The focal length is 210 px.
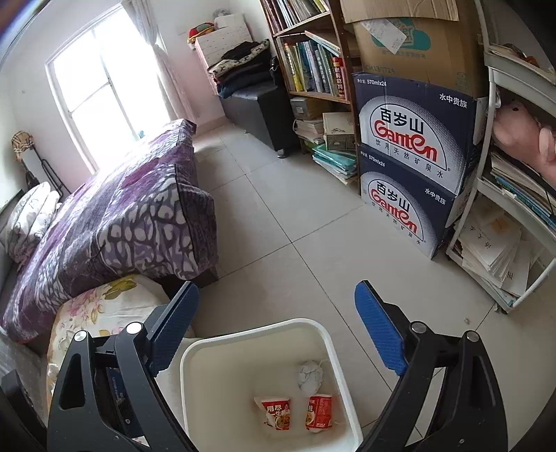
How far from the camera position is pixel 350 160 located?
723mm

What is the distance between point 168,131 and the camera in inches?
44.06

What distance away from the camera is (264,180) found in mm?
1055

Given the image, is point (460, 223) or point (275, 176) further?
point (275, 176)

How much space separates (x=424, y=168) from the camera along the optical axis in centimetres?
42.7

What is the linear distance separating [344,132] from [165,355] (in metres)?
0.787

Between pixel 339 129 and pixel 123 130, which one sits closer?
pixel 339 129

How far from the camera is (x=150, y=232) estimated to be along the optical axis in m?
0.452

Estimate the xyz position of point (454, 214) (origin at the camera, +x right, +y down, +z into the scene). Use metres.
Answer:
(0.449, -0.034, 0.407)

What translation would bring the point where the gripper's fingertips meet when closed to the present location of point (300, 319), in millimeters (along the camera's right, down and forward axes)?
(29, 87, 139)

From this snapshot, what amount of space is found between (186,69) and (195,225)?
84.33 inches

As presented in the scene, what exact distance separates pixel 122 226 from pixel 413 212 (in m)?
0.788

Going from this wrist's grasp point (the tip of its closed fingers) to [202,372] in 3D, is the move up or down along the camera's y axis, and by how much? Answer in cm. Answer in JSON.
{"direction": "down", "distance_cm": 20.0}

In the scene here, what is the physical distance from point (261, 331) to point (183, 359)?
133 mm

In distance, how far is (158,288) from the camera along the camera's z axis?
19.04 inches

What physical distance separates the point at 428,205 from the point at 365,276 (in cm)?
26.5

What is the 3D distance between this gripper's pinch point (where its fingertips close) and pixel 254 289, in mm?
531

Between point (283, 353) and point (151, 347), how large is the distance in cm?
30.8

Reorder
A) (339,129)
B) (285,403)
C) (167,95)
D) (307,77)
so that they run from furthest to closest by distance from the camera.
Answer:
(167,95) > (307,77) > (339,129) > (285,403)

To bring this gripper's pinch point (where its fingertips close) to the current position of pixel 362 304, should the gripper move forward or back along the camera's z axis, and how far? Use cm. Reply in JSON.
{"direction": "back", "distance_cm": 3.1}

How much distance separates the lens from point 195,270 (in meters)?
0.498

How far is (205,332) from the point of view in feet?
1.831

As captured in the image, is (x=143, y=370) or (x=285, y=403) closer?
(x=143, y=370)

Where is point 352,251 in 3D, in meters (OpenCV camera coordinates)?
(0.231, 0.076, 0.633)

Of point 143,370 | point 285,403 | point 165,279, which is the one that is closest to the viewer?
point 143,370

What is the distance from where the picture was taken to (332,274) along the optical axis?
598 mm

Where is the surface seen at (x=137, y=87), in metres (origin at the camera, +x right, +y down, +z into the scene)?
(-1.547, -1.541, 1.593)
